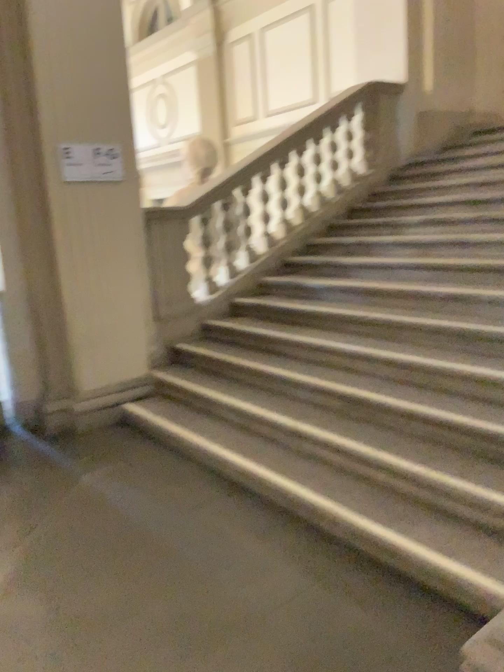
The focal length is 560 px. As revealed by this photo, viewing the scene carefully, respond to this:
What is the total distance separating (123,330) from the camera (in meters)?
4.15

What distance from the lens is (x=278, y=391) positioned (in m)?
3.56

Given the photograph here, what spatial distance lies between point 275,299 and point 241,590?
287cm

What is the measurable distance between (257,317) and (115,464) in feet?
5.73

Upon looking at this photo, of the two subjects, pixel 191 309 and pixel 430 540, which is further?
pixel 191 309

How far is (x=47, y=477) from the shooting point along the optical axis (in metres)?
3.27

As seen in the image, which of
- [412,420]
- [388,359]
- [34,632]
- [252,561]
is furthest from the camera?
[388,359]

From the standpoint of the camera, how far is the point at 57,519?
2775mm

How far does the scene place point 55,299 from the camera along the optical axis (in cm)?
392

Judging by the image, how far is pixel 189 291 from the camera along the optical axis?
15.9ft

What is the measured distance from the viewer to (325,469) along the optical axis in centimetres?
285

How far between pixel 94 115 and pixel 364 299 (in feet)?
7.39

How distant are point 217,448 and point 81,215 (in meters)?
1.88

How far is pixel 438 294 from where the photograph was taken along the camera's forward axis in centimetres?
366

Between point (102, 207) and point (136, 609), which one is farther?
point (102, 207)

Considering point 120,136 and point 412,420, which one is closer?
point 412,420

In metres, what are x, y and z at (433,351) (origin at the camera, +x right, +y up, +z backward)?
(1.03, -0.10, -3.22)

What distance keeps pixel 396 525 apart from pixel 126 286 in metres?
2.62

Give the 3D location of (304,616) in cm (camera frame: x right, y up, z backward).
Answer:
(18, -100, -200)

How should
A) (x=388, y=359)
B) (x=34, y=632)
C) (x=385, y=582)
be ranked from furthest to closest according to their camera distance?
(x=388, y=359), (x=385, y=582), (x=34, y=632)

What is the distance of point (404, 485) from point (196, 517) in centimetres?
99

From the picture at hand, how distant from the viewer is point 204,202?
4883mm

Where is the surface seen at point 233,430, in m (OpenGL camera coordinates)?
(-0.12, -0.59, -3.46)
